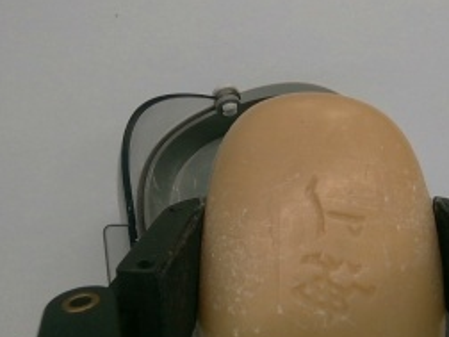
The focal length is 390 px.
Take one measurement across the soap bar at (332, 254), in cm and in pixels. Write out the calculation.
True size ~ 5.1 cm
Edges: (202, 254), (437, 254)
Size in pixels = 437 - 202 = 235 px
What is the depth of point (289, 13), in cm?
23.5
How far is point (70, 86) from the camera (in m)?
0.197
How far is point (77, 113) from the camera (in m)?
0.189
